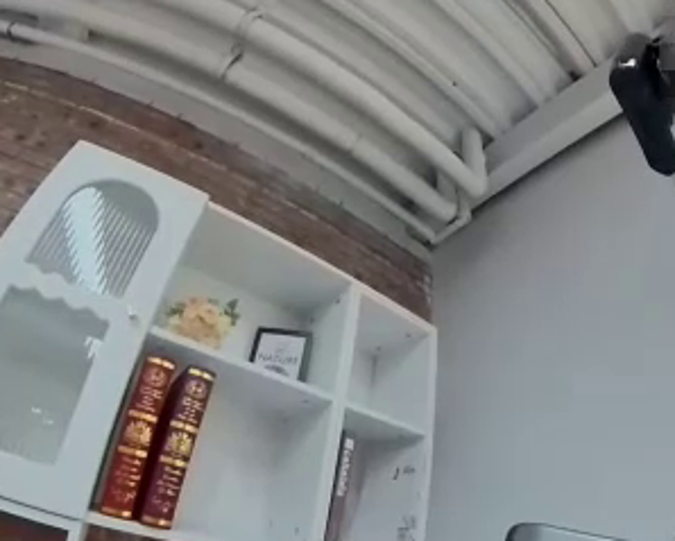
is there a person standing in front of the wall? no, there's nobody in view.
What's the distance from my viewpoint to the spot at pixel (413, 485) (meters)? 0.680
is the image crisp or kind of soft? it's a bit soft and blurry, so fine details are hard to make out.
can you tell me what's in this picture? it's a tilted view looking up at a white shelf unit with a few books, a flower decoration and a small framed picture, against a brick wall with white pipes along the ceiling.
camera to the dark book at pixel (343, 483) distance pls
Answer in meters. 0.591
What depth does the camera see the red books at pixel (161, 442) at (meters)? 0.455
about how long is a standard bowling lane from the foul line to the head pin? it's about 60 feet, or roughly 18 meters.
